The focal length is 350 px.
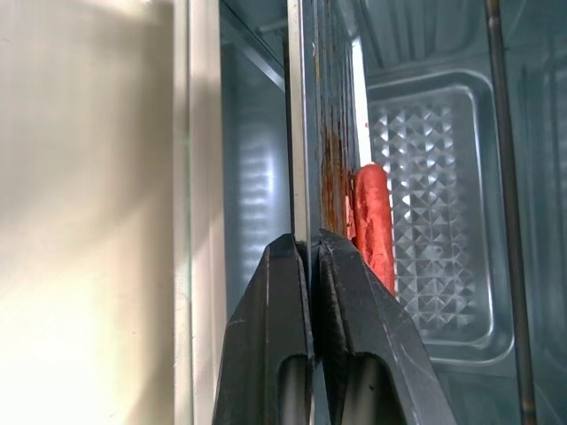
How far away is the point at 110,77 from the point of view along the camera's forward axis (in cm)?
17.2

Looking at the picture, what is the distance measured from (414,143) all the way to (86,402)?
0.895 feet

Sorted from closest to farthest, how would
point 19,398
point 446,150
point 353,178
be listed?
1. point 19,398
2. point 353,178
3. point 446,150

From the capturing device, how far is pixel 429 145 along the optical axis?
28.0 centimetres

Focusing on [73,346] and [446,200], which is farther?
[446,200]

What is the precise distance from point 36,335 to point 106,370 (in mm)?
36

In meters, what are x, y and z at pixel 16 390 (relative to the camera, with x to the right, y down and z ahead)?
(-0.089, 0.060, 0.117)

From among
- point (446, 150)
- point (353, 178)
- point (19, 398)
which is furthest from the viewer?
point (446, 150)

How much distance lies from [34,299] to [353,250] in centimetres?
11.9

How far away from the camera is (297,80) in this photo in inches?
3.25

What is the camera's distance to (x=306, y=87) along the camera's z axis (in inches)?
3.30

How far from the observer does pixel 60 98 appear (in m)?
0.147

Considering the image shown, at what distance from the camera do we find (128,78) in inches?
7.17

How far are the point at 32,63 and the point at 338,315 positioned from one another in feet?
0.505

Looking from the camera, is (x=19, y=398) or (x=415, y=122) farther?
(x=415, y=122)

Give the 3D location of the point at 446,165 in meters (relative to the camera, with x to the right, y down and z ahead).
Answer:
(0.133, -0.037, 0.276)

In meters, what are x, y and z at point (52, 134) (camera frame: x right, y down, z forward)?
(-0.093, -0.032, 0.142)

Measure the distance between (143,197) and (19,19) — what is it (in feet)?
0.288

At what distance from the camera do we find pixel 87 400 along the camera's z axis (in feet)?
0.456

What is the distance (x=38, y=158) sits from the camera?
13.6 centimetres

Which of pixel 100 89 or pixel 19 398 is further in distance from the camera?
pixel 100 89

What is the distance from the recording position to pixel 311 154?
0.085 m

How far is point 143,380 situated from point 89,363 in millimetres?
33
